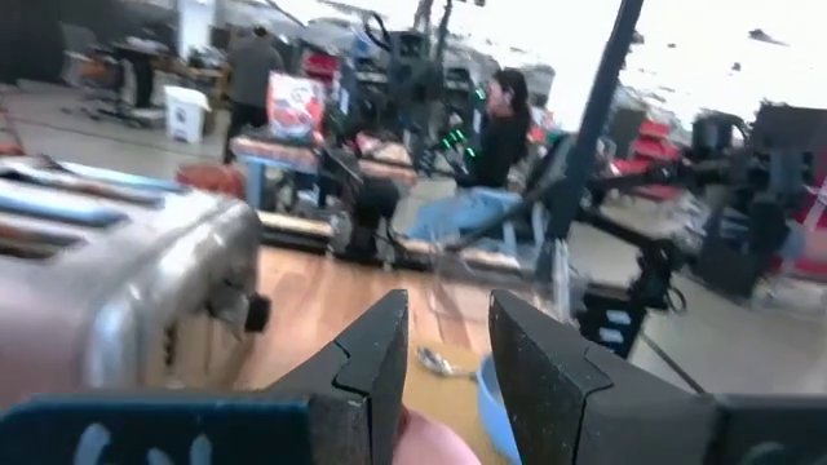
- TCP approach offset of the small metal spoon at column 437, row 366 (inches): 13.6
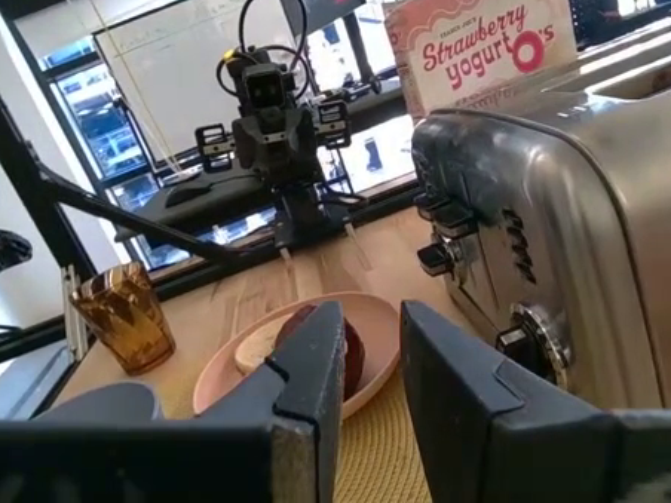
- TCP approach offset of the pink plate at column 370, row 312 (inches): 12.4
